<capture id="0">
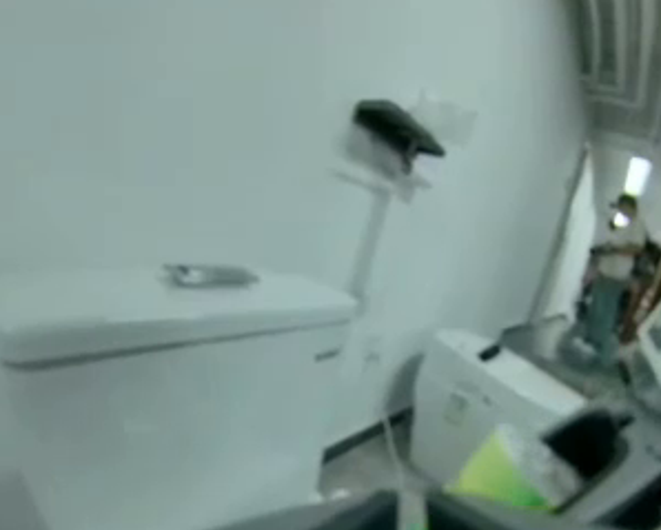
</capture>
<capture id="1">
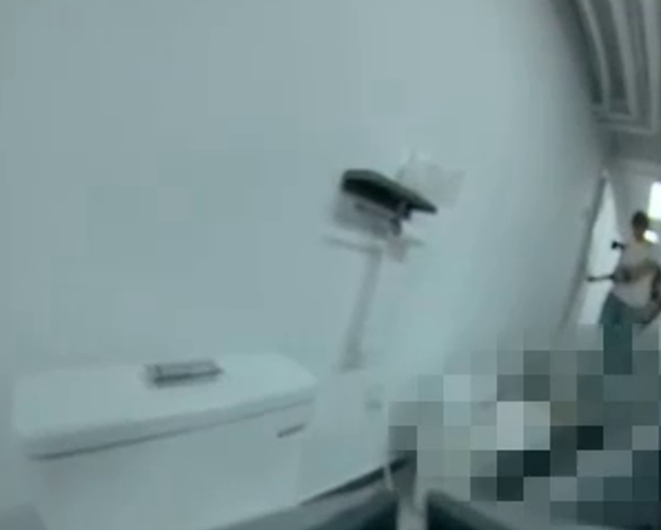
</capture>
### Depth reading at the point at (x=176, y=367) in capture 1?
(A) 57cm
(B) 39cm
B

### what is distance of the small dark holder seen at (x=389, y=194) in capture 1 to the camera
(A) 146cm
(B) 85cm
B

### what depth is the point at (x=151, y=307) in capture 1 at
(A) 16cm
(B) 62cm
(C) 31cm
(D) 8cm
B

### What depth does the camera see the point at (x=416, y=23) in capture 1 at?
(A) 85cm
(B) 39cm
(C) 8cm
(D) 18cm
A

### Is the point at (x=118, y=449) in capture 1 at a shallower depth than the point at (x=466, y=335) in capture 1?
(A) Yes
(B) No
A

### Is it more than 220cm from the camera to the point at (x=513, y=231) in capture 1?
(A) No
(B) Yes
A

